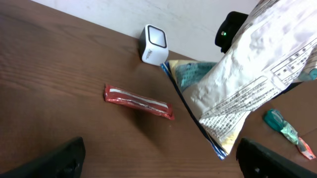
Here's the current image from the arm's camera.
| camera depth of the red foil-wrapped bar near (139, 100) (m) | 0.392 |
| L/R offset to the red foil-wrapped bar near (139, 100) (m) | left 0.048 |
